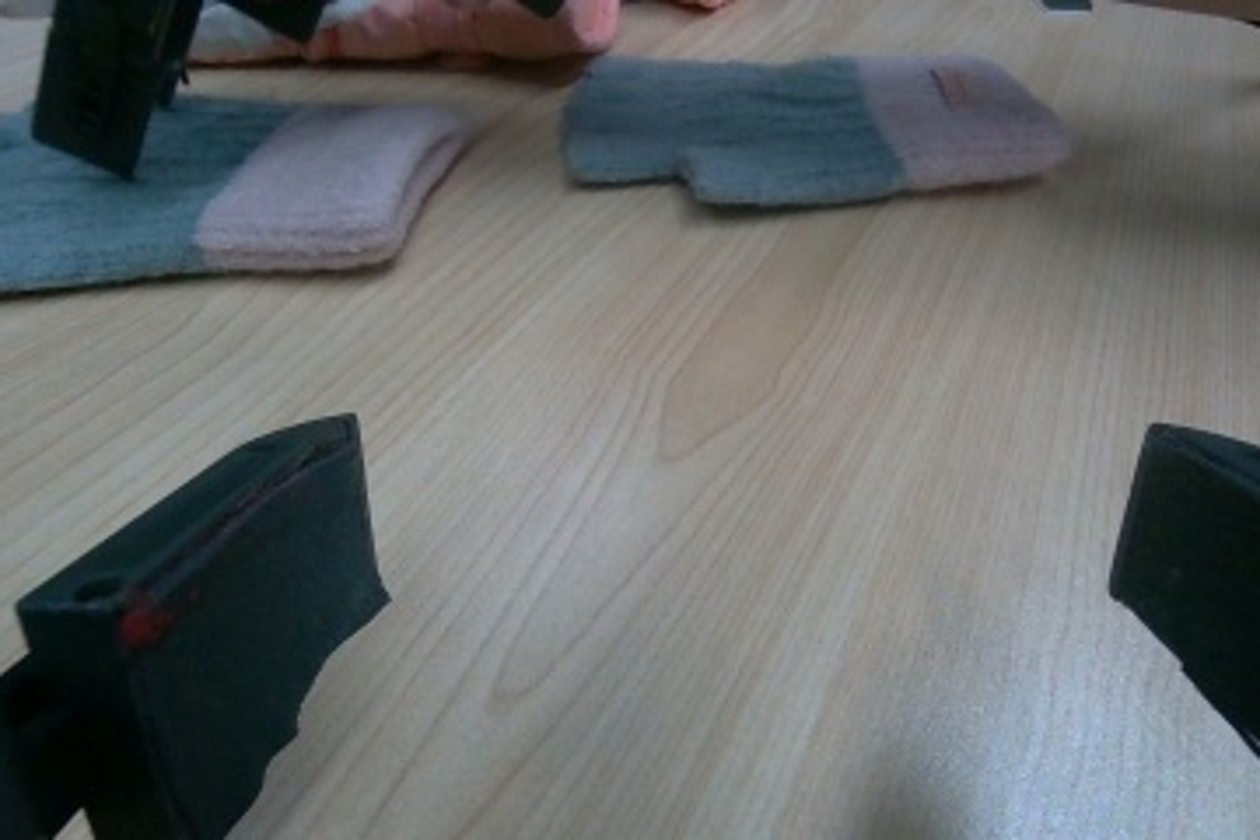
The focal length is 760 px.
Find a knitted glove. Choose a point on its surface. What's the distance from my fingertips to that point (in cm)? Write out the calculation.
Where the fingertips would meet: at (736, 471), depth ≈ 11.4 cm
Knitted glove: at (827, 131), depth ≈ 24.4 cm
Ahead = object depth − fingertip depth = 24.4 − 11.4 = 13.0 cm
Right of the fingertips ≈ 4.0 cm
Down from the fingertips ≈ -10.1 cm
Distance = √(ahead² + right² + down²) = √(13.0² + 4.0² + (-10.1)²) = 16.9 cm
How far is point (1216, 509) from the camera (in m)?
0.075
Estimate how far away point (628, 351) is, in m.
0.187
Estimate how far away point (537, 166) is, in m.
0.251
